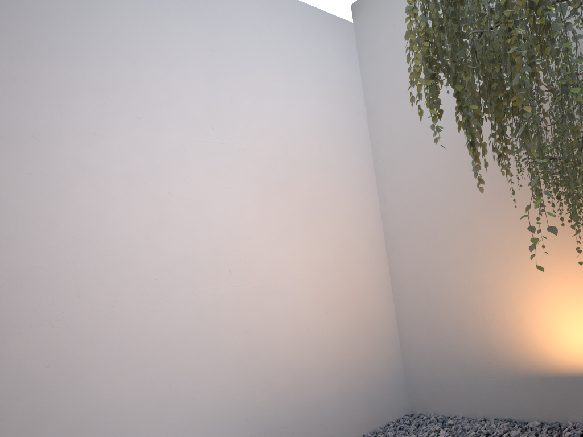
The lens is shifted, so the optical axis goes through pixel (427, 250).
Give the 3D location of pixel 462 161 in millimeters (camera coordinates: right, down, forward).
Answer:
(238, -625, 3342)

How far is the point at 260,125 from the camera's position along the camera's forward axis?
3145 millimetres

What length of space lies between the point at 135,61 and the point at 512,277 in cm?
254

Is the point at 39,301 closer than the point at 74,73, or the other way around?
the point at 39,301

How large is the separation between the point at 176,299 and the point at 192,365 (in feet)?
1.21

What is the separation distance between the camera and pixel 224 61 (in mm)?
3019

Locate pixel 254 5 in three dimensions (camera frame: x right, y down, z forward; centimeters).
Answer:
(-120, -167, 326)

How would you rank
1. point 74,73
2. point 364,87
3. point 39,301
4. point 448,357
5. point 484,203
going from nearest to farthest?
point 39,301 < point 74,73 < point 484,203 < point 448,357 < point 364,87

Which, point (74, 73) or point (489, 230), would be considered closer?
point (74, 73)

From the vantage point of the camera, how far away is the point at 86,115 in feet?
7.84

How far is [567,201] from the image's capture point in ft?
7.32

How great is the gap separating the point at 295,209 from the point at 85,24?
1.47m

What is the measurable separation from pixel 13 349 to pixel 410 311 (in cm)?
234

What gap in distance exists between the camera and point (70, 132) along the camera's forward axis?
2.33m

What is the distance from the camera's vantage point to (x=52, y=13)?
235cm

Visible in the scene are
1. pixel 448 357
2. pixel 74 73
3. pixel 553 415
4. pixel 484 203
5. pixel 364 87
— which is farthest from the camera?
pixel 364 87

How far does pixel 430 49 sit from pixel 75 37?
1.99 metres

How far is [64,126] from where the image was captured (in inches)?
91.0

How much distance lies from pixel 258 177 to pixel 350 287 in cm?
101

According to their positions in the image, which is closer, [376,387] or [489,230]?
[489,230]

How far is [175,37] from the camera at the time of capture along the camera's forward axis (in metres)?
2.80

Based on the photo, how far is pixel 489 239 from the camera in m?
3.22

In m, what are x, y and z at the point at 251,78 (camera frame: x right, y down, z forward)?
(-1.17, -1.14, 3.16)
